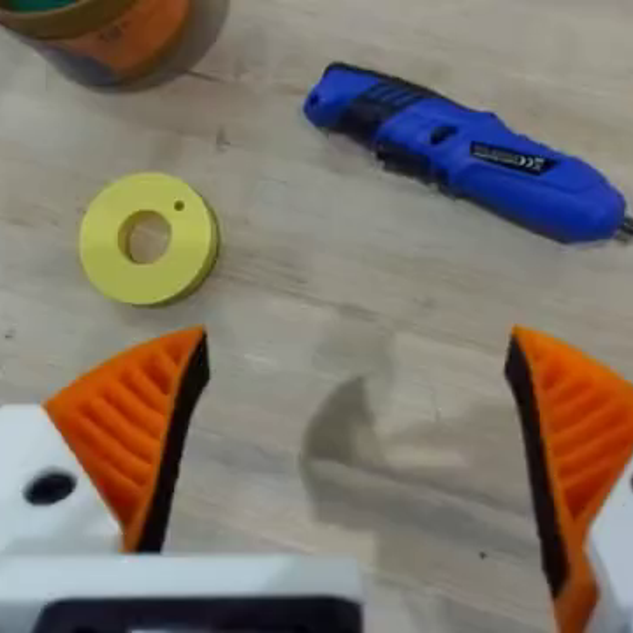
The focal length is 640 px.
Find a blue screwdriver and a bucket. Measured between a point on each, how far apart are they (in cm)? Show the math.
Blue screwdriver: at (440, 141), depth: about 39.9 cm
Bucket: at (104, 37), depth: about 39.6 cm
Gap across the image: about 21.7 cm
Depth gap = 39.9 - 39.6 = 0.3 cm
Total distance = sqrt(gap across the image^2 + depth gap^2) = sqrt(21.7^2 + 0.3^2) = 21.7 cm
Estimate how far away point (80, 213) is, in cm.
44.9
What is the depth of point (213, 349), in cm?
42.4
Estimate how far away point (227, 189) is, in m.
0.443
